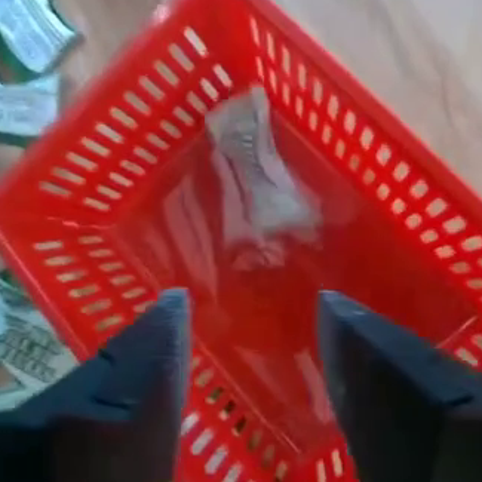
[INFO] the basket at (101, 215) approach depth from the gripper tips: 9.0 cm
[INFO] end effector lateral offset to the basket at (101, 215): 5.6 cm to the left
